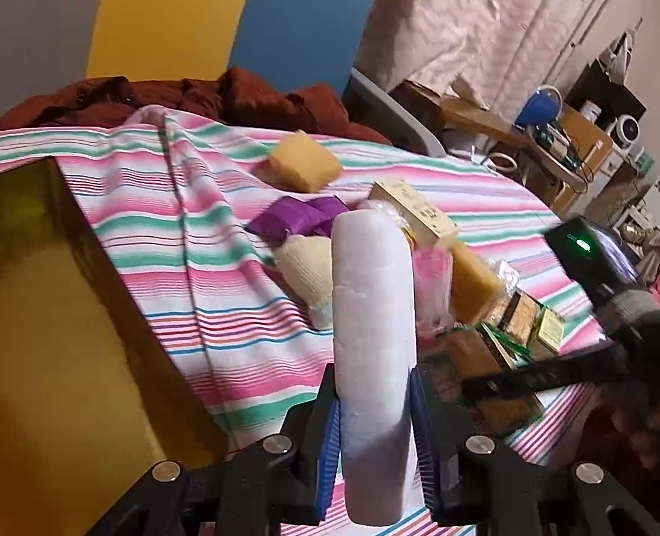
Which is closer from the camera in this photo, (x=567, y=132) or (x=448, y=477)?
(x=448, y=477)

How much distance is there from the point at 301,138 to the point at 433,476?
0.39 meters

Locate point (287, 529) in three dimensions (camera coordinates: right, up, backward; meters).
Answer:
(-0.028, -0.139, -0.160)

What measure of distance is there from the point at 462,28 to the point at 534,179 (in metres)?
1.17

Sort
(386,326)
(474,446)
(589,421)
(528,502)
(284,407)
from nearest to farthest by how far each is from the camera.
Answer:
(528,502)
(474,446)
(386,326)
(284,407)
(589,421)

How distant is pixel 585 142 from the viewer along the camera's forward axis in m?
1.71

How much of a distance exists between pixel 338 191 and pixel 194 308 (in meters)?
0.25

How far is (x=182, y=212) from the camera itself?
0.31 meters

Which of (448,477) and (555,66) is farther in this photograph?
(555,66)

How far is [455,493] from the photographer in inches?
2.44

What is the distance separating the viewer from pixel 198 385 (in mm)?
210

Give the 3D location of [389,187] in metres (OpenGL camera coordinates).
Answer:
(0.065, 0.090, -0.397)

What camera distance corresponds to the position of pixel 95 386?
18.4cm

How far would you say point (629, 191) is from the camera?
6.953 ft

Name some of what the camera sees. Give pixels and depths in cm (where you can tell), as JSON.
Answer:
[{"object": "gold box", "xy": [16, 367]}, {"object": "white foam block", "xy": [372, 337], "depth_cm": 10.5}, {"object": "striped tablecloth", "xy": [243, 277], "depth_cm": 28.6}]

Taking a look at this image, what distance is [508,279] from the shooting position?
37.4 cm

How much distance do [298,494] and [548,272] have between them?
0.56m

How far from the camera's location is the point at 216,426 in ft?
0.64
